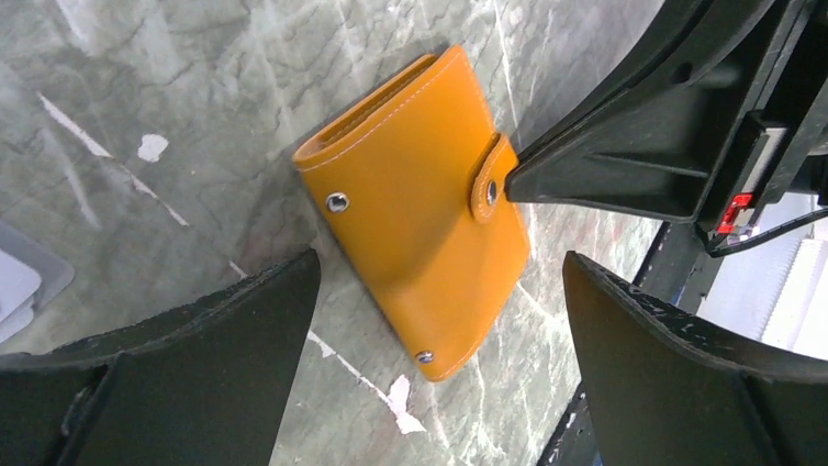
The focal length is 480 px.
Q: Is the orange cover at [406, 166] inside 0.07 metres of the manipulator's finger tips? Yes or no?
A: Yes.
